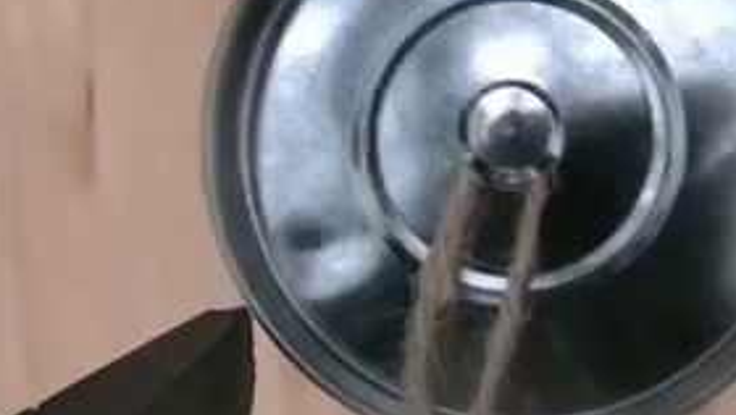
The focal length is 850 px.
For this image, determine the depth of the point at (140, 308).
0.208 metres.

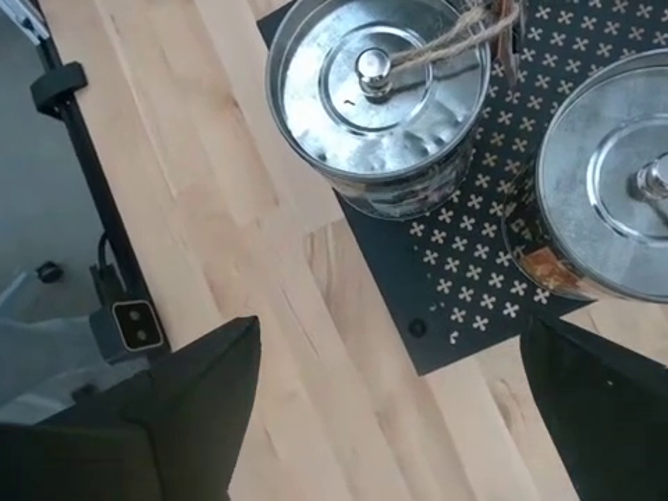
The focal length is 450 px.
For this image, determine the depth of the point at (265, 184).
0.402 metres.

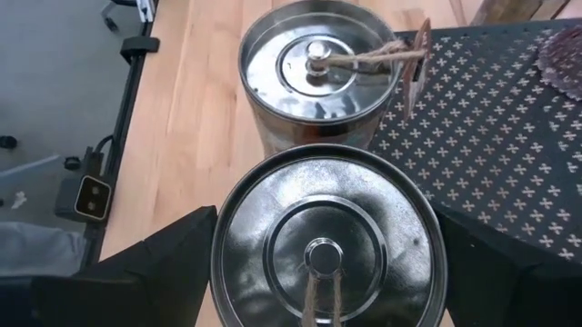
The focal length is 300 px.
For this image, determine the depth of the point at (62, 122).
1.469 metres.

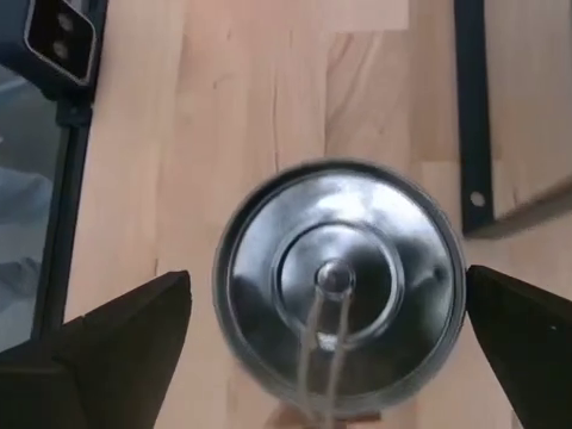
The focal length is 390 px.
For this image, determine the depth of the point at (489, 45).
0.206 metres.

